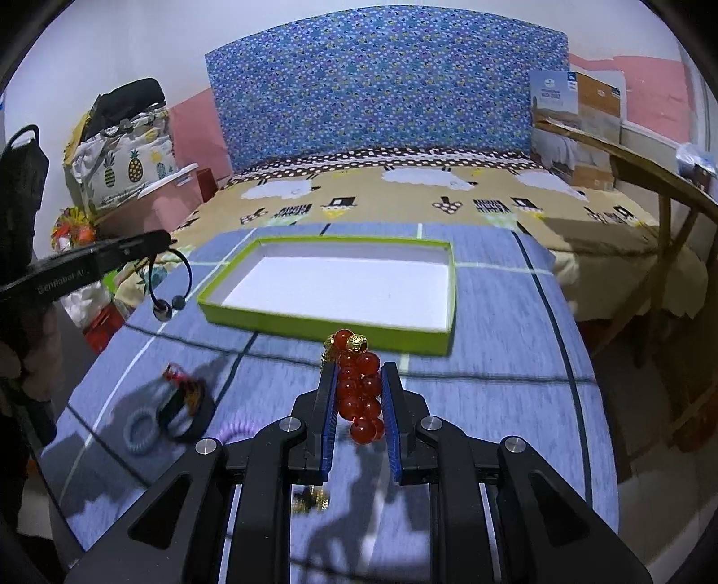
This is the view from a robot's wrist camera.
Now find how far the surface at [510, 387] is from the surface at [526, 275].
[A] 6.8 inches
[B] 3.8 inches
A
Ranking the surface at [510, 387] and the surface at [398, 150] by distance from the camera, which comes out farther?
[A] the surface at [510, 387]
[B] the surface at [398, 150]
B
At what distance from the camera does the surface at [504, 431] appear?
[A] 6.5 inches
[B] 3.3 inches
[C] 1.7 inches
[D] 0.9 inches
A
How far off is the surface at [548, 336] from whoever took this picture?
[A] 8.8 inches
[B] 18.4 inches
A
